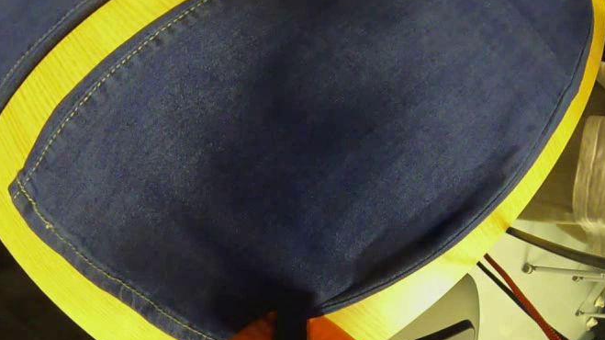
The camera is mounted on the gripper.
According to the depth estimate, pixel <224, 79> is 0.126 meters from the camera.
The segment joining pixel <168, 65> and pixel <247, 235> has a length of 0.099 meters.
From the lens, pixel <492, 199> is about 0.140 meters away.
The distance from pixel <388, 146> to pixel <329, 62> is 0.054 meters.
